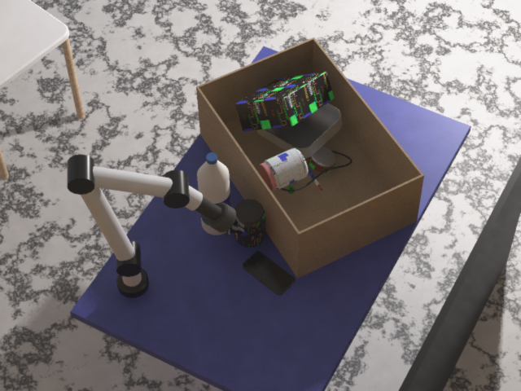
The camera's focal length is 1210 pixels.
| Euclidean the jar located at (251, 222)–the box located at (284, 102) | 1 foot |
| range to the jar located at (251, 222) | 11 feet |
